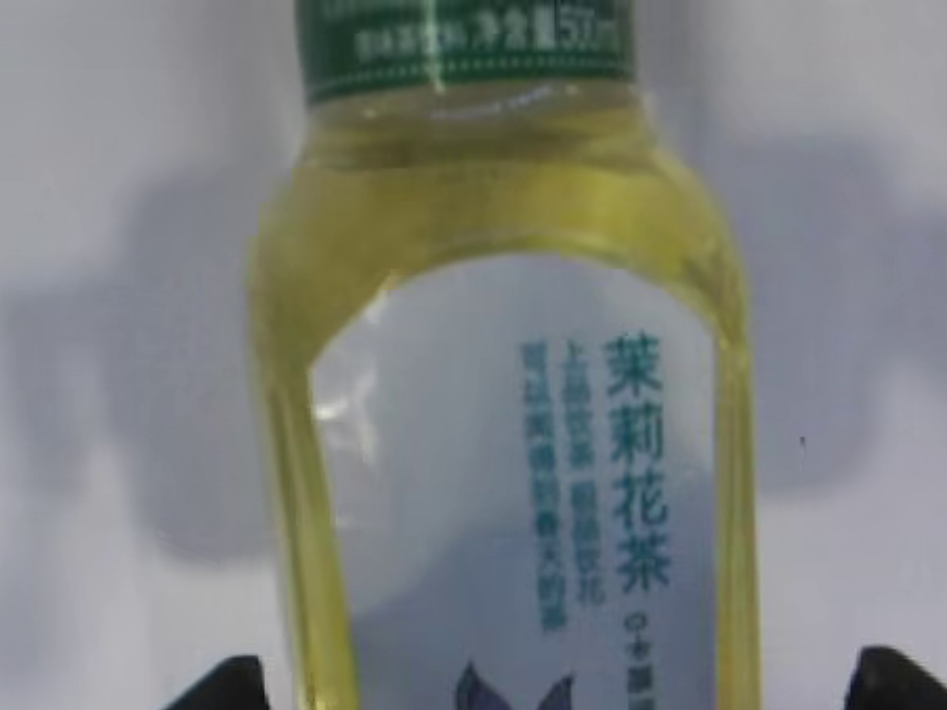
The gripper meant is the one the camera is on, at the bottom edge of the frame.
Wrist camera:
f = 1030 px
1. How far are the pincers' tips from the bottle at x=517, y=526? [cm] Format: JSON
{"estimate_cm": 2.2}
